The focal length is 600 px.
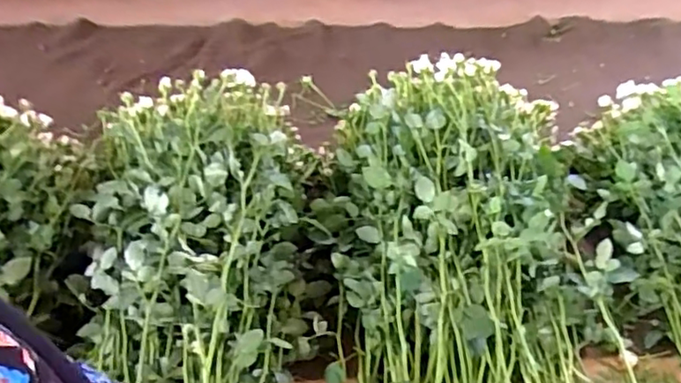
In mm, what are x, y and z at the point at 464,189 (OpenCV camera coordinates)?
(185, -3, 880)

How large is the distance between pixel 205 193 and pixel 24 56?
0.91m

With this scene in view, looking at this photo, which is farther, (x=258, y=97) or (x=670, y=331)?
(x=258, y=97)

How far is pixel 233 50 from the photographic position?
5.188ft

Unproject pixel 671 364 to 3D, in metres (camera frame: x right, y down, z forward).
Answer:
(0.483, 0.251, 0.822)

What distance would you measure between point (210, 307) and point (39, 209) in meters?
0.34

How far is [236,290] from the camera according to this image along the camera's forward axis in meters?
0.82

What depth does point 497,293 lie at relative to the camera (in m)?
0.82

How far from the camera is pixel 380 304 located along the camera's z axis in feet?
2.72

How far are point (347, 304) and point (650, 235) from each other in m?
0.47

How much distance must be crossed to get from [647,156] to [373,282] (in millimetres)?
566

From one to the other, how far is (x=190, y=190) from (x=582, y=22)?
125.1cm

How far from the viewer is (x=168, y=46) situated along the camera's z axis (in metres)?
1.52

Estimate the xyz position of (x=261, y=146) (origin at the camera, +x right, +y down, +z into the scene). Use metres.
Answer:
(-0.117, -0.068, 0.931)

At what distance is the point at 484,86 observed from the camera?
1007 millimetres

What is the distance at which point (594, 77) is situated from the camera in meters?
1.46

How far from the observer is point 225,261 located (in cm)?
79.9

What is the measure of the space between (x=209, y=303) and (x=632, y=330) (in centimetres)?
62.5

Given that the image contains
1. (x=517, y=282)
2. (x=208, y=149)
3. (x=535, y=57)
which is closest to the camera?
(x=517, y=282)

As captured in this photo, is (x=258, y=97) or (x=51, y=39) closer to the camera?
(x=258, y=97)

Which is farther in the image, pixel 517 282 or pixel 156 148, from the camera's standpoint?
pixel 156 148

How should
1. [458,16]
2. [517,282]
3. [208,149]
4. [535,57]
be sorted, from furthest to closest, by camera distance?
[458,16], [535,57], [208,149], [517,282]

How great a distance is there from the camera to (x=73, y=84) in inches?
54.44
